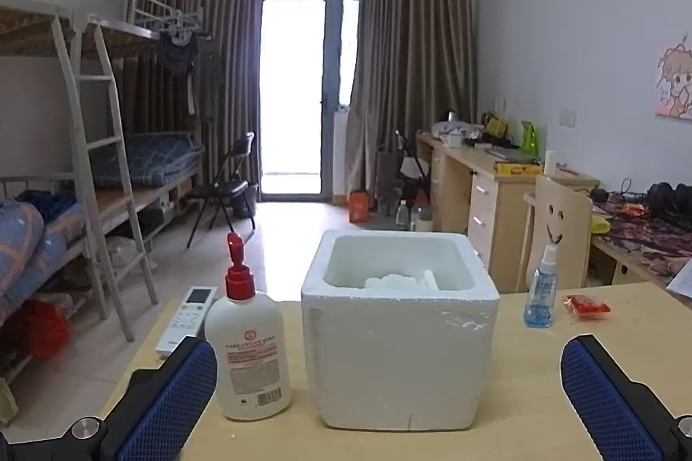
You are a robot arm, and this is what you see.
**Question:** To put the remote at [186, 313] where the blue spray bottle at [539, 286] is, should it go right or left in the photo?
**Answer:** Right

**Question:** Compared with the red packet at [586, 306], is the red-capped lotion bottle at [250, 356] closer to the camera or farther from it?
**Answer:** Closer

**Question:** Does the width of the white foam box at [400, 356] exceed 40 cm? Yes or no?
**Answer:** No

**Question:** Camera directions only: what left/right, up/down and forward/back move takes the blue spray bottle at [539, 286] to the red packet at [586, 306]? Give it in cm.
**Answer:** Right: 9.6 cm, down: 4.2 cm, forward: 2.5 cm

**Question:** To reach the white foam box at [400, 356], which way would the red packet at [586, 306] need to slide across the image, right or left?
**Answer:** Left

**Question:** For a robot that picked up the white foam box at [400, 356], which way would it carry it to reach the red-capped lotion bottle at [250, 356], left or right in the frame?
**Answer:** Left

**Question:** So to get the remote at [186, 313] to the white foam box at [400, 356], are we moving it closer to the camera or farther from the camera?
**Answer:** Closer

**Question:** With respect to the picture, does the blue spray bottle at [539, 286] head down or up to reach the white foam box at [400, 356]?
**Answer:** Down

